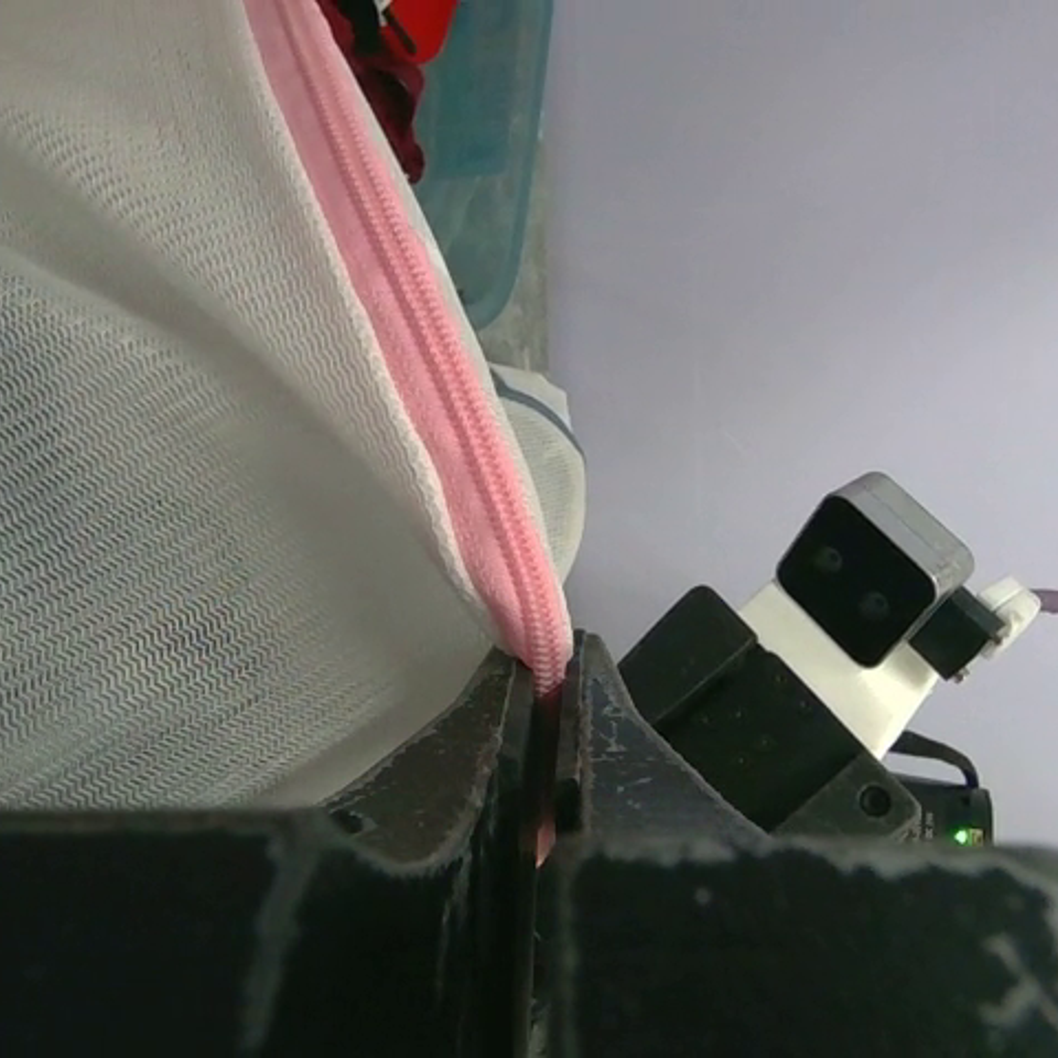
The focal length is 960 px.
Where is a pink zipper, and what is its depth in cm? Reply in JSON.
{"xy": [397, 285], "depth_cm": 12.6}
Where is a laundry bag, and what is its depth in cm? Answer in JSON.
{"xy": [124, 490], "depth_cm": 15.5}
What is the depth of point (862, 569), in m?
0.268
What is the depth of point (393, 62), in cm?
47.7
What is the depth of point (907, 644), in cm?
27.3
